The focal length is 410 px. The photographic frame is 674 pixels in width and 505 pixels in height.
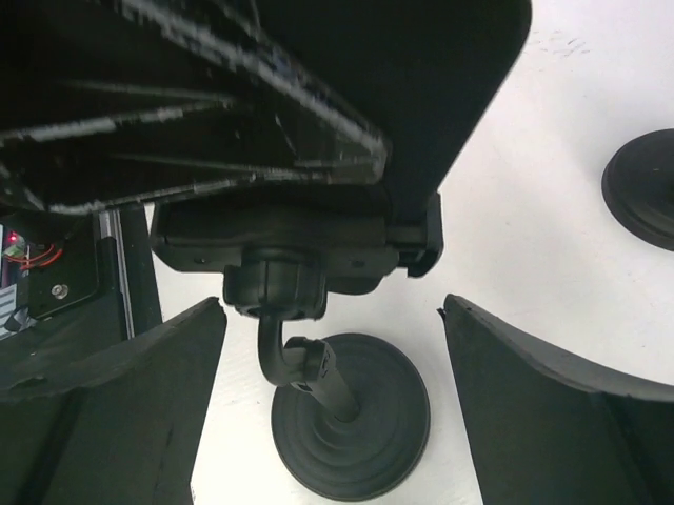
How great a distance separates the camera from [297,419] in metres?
0.295

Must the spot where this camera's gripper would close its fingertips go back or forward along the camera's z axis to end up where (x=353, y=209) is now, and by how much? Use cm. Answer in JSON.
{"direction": "back", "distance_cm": 2.9}

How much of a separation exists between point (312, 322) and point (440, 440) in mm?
129

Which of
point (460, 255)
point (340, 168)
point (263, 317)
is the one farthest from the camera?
point (460, 255)

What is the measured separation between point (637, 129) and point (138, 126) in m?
0.423

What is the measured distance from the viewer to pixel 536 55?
0.424m

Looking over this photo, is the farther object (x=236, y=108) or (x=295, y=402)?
(x=295, y=402)

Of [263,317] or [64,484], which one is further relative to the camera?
[263,317]

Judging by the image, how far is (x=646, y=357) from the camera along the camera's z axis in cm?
28.0

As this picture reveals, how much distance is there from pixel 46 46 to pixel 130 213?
393 millimetres

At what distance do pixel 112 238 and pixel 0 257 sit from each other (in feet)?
0.393

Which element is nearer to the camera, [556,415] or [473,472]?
[556,415]

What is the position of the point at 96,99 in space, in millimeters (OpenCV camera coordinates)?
(-46, -31, 78)

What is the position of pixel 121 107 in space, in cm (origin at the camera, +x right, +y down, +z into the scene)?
(-4.1, -2.9, 7.8)

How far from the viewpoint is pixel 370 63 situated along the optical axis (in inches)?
3.10

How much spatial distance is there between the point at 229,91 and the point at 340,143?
0.99 inches

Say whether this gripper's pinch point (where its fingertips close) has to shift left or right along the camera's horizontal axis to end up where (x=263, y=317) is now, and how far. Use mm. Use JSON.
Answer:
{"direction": "left", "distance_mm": 21}

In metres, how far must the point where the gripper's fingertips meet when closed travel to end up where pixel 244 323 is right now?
0.212

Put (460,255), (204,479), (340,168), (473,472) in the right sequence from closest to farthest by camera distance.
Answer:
(340,168)
(473,472)
(204,479)
(460,255)

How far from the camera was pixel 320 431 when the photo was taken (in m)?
0.289

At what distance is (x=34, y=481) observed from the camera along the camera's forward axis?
0.200 feet

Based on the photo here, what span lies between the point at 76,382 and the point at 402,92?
0.085 meters

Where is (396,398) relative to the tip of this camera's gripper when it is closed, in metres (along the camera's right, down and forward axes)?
(0.043, 0.081, 0.140)

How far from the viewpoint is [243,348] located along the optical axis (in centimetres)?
33.4

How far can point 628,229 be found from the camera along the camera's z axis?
322 mm

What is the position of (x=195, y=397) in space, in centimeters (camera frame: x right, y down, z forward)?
(-4.2, 4.1, 11.9)

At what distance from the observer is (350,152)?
92 millimetres
